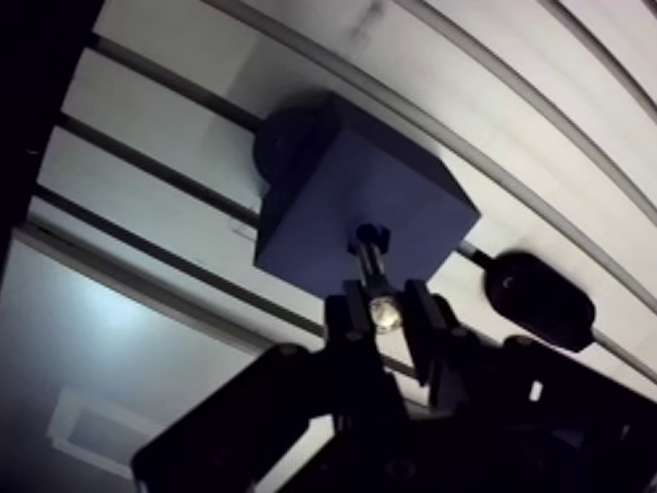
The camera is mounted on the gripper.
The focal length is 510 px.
Input: Determine whether the blue block near (358,197) is located at a distance greater than 10 centimetres from the camera.
Output: yes
Input: Determine whether the surface at (101,335) is located at a distance greater than 40 centimetres from the camera.
Output: no
Input: Determine whether the surface at (640,391) is located at a distance greater than 100 centimetres from the camera.
Output: no
Input: Determine whether the surface at (206,299) is located at a distance greater than 10 centimetres from the camera.
Output: yes
